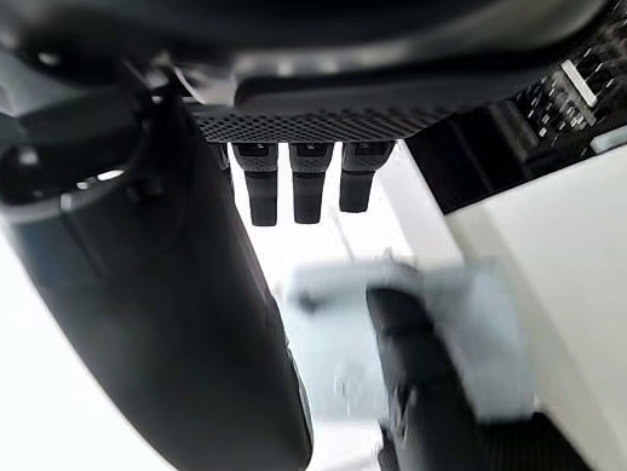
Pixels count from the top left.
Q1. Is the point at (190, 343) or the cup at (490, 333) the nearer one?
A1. The point at (190, 343).

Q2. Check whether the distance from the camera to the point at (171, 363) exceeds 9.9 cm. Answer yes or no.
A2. No.

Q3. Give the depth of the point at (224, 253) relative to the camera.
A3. 6.0 cm.

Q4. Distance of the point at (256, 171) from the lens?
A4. 13.3 cm.

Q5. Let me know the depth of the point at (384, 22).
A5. 4.4 cm.

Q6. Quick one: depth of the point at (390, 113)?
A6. 6.5 cm.

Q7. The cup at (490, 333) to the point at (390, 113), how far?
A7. 13.7 cm.

